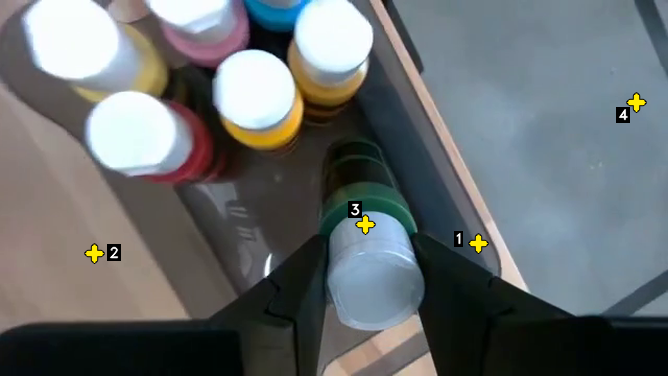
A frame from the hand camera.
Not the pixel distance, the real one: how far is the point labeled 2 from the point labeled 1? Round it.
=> The straight-line distance between the point labeled 2 and the point labeled 1 is 24 cm.
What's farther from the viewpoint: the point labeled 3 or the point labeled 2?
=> Between the point labeled 3 and the point labeled 2, the more distant from the lens is the point labeled 2.
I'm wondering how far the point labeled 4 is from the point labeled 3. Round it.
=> In the real scene, the point labeled 3 and the point labeled 4 are separated by 160 cm, point to point.
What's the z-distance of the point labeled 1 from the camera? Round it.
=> By my estimate, the point labeled 1 is 22 cm from the camera.
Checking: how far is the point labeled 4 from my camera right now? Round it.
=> Seen from the camera, the point labeled 4 lies at a depth of 123 cm.
